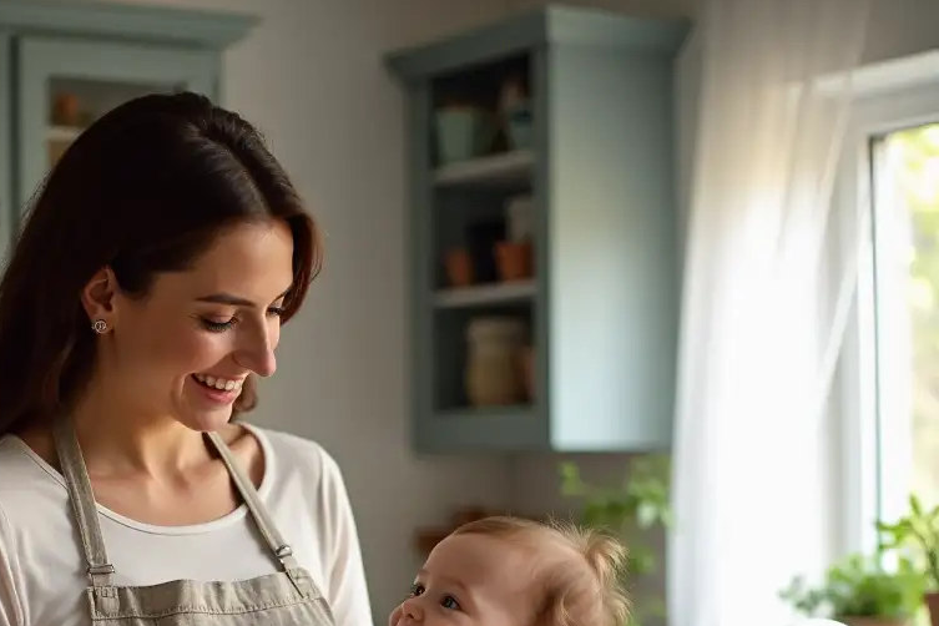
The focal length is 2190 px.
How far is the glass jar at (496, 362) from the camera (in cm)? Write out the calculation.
Edges: (496, 316), (496, 408)
Real size ≈ 20.2 cm
Size in pixels = 408 - 316 = 92 px
Distance = focal length × real size / size in pixels = 2190 × 20.2 / 92 = 480.8 cm
